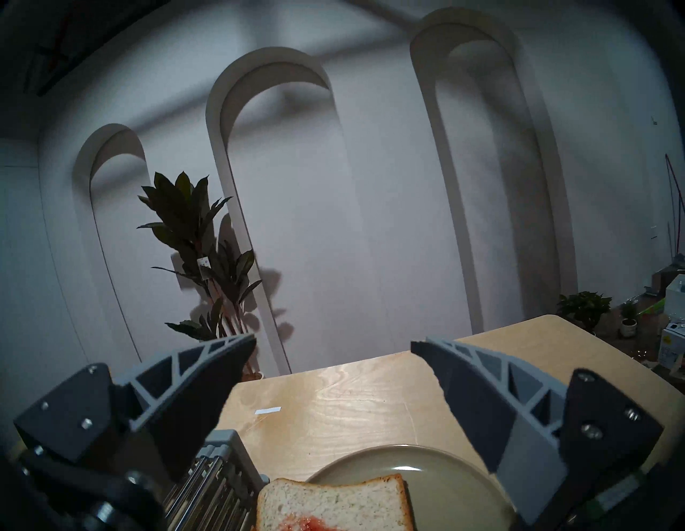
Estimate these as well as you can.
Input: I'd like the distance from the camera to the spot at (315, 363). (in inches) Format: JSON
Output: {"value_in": 74.6}
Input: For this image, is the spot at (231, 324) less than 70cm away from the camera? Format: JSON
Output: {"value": false}
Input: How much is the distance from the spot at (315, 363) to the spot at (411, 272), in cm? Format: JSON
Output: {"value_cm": 97.1}
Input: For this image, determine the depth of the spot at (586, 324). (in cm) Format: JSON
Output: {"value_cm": 125.6}
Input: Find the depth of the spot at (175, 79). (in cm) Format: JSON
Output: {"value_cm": 145.4}
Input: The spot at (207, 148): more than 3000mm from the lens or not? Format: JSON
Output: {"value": false}
